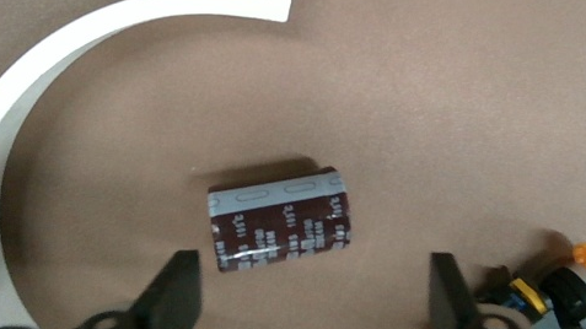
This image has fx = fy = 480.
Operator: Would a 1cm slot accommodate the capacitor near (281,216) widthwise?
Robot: No
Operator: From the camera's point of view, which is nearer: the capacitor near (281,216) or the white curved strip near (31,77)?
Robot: white curved strip
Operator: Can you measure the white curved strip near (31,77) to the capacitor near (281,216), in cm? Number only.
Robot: 8
